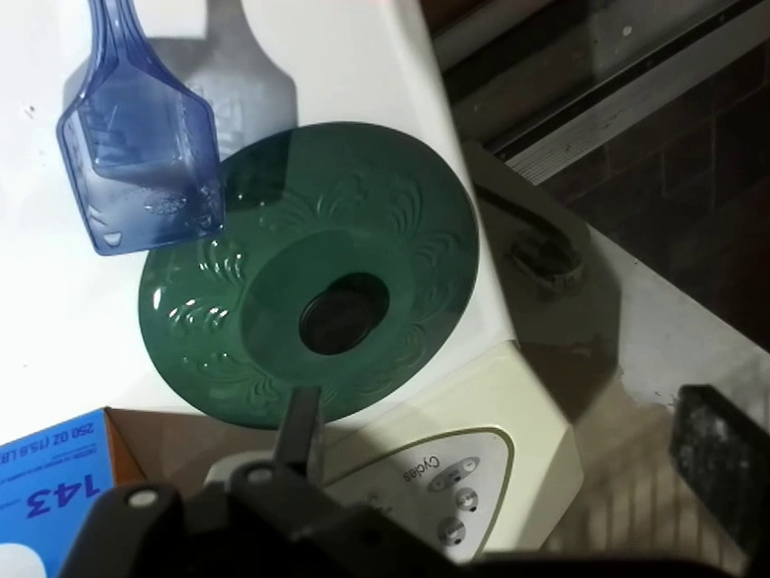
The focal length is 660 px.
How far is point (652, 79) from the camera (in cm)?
149.7
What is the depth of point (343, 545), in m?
0.090
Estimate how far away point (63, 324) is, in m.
0.404
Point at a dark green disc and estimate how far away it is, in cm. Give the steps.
Location: (312, 299)
Edges: (203, 411), (423, 143)
Span in pixels = sqrt((423 - 203)**2 + (411 - 143)**2) = 347 px
Real span ~ 24.3 cm
Depth = focal length * real span / span in pixels = 660 * 24.3 / 347 = 46.2 cm
